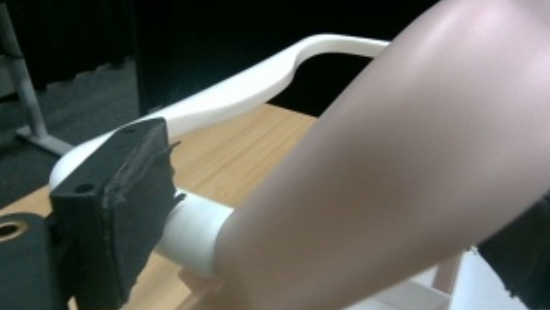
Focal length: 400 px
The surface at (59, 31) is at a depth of 82.0 inches.
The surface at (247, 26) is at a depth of 46.7 inches.
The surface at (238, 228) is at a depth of 3.4 inches.
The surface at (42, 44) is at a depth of 80.3 inches.
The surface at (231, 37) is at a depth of 49.4 inches.
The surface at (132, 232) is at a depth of 3.3 inches.
